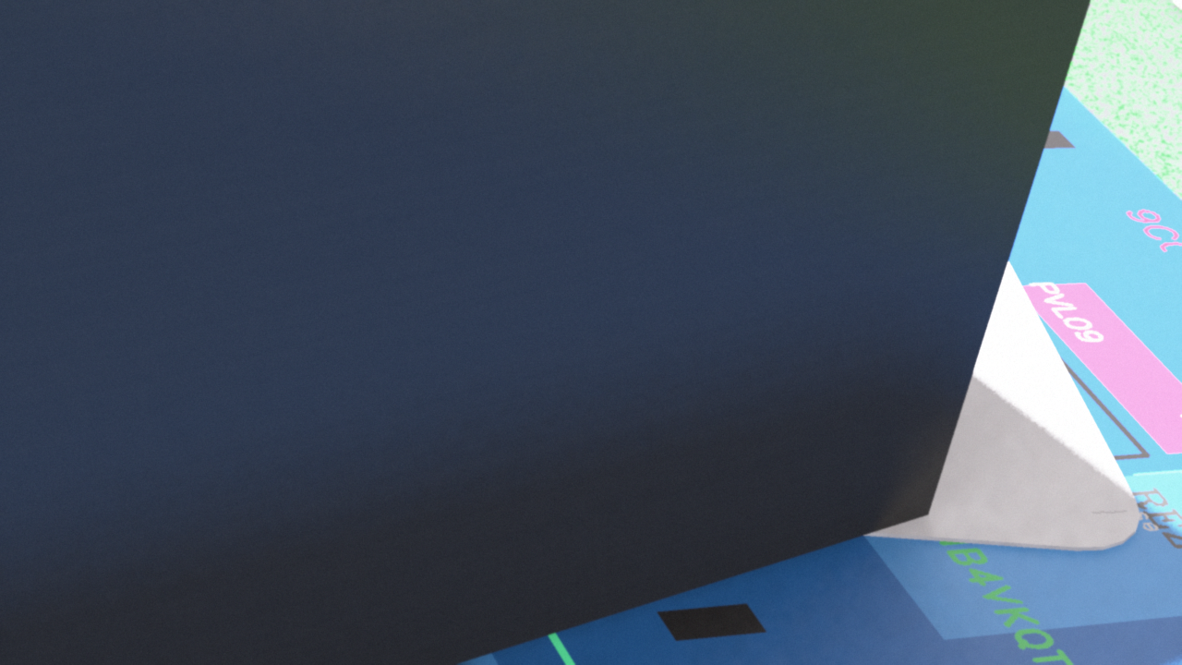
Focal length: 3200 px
distance camera the spot at 1139,479
Report lengths in cm. Roughly is fine. Format: JSON
Answer: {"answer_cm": 60}
Can you estimate how far the spot at 103,429 is from the spot at 261,252 in cm? Roughly is fine. Format: JSON
Answer: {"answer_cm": 3}
From the camera, how far is the spot at 625,277 in cm? Roughly is fine. Format: JSON
Answer: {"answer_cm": 48}
The spot at 1115,92 vs the spot at 501,10: is the first one farther from the camera? Format: JSON
Answer: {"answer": true}
Depth to the spot at 27,353, please. Report lengths in cm. Roughly is fine. Format: JSON
Answer: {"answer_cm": 41}
At what distance from the camera does the spot at 261,252 appear in cm? Roughly is fine. Format: JSON
Answer: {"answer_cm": 43}
Tell me if the spot at 103,429 is beyond 69 cm from the camera. Format: JSON
Answer: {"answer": false}
